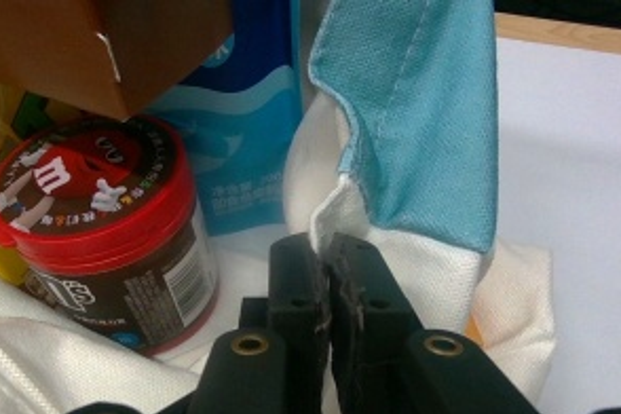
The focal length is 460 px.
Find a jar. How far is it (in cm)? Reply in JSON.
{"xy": [102, 235], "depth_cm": 13.1}
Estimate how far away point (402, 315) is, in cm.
7.7
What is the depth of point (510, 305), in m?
0.146
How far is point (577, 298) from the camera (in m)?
0.192
